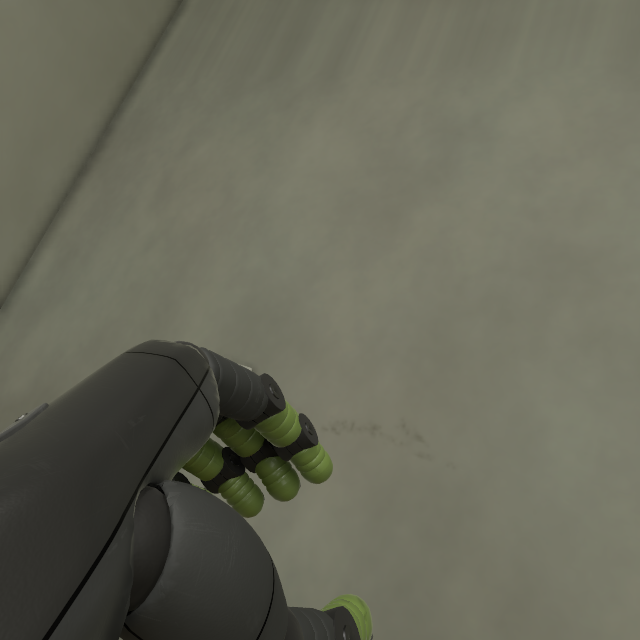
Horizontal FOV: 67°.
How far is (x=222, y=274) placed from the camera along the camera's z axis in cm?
87.0

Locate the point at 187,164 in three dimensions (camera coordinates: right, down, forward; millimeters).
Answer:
(-281, -330, 1027)

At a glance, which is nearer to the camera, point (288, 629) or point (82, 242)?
point (288, 629)

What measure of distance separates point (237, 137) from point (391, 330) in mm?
564

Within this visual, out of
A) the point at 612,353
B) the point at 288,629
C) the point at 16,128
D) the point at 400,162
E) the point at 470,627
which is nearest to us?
the point at 288,629

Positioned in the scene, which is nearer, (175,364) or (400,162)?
(175,364)

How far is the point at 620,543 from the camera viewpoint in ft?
1.704

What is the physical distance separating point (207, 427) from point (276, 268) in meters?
0.721

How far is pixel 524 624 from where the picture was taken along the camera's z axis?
0.521 meters

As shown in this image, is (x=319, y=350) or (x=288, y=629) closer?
(x=288, y=629)

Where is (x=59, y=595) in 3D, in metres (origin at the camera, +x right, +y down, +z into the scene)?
(-0.036, 0.038, 0.067)

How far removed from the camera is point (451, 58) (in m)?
0.881

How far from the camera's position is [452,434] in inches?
24.55

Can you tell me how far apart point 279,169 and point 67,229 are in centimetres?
52.2

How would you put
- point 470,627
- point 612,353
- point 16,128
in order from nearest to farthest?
point 470,627, point 612,353, point 16,128

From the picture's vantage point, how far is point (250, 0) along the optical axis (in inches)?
46.91

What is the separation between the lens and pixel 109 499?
3.19 inches

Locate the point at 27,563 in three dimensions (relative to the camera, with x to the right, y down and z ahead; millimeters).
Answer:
(-40, 33, 66)

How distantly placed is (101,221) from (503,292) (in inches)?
33.17

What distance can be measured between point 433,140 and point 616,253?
0.346 meters

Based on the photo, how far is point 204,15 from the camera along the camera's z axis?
123.9cm

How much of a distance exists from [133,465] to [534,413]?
59.7cm

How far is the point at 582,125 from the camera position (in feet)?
2.407
